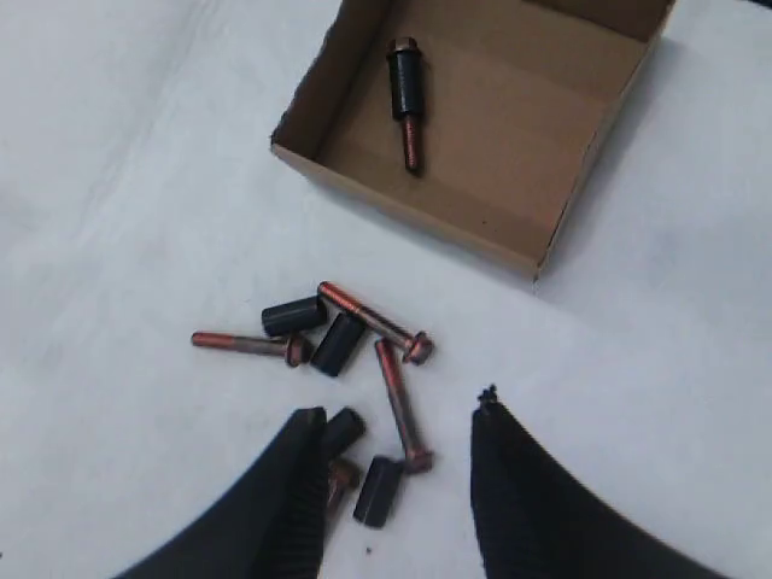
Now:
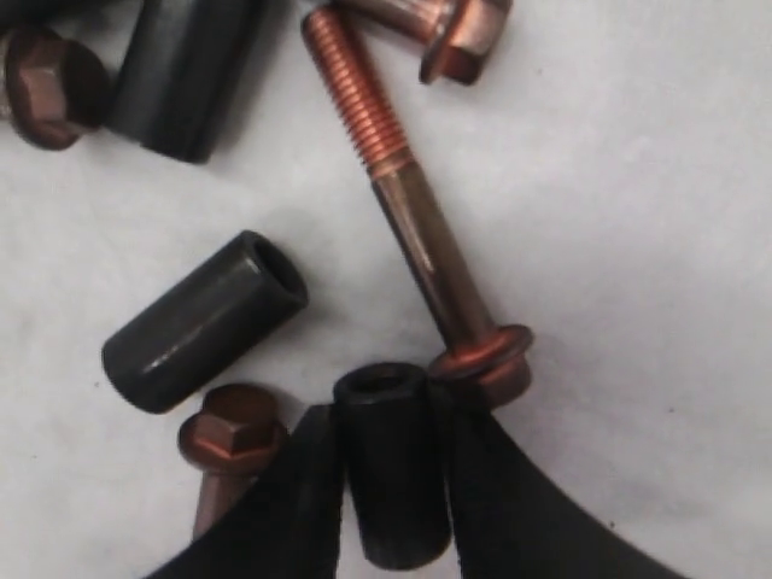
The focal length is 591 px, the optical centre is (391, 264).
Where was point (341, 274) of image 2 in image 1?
[376, 423]
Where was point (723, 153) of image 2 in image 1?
[509, 398]
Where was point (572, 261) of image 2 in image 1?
[456, 429]
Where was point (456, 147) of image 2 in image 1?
[419, 383]
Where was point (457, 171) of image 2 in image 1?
[419, 392]
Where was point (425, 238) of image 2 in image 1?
[402, 413]
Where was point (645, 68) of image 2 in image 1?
[482, 366]
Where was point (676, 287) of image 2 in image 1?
hidden
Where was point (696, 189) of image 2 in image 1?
hidden
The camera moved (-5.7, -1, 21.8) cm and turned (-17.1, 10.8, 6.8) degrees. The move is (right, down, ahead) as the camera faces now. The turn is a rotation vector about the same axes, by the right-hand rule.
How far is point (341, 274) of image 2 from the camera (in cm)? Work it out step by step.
In image 1: (376, 423)
Lens distortion: small
Without the rotation = (376, 423) rotated by (17.1, -10.8, -6.8) degrees = (273, 251)
Shift in x = 273 - 341 = -68 px
Pixels from centre = 273 - 391 = -118 px
Depth = (focal length * move right - pixels from centre * move ahead) / shift = (591 * (-5.7) - (-118) * 21.8) / (-68) = (-3368.7 - (-2572.4)) / (-68) = -796.3 / (-68) = 11.7 cm
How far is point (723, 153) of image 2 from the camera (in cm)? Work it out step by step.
In image 1: (509, 398)
Lens distortion: small
Without the rotation = (509, 398) rotated by (17.1, -10.8, -6.8) degrees = (398, 211)
Shift in x = 398 - 723 = -325 px
Pixels from centre = 398 - 391 = 7 px
Depth = (focal length * move right - pixels from centre * move ahead) / shift = (591 * (-5.7) - 7 * 21.8) / (-325) = (-3368.7 - 152.6) / (-325) = -3521.3 / (-325) = 10.8 cm
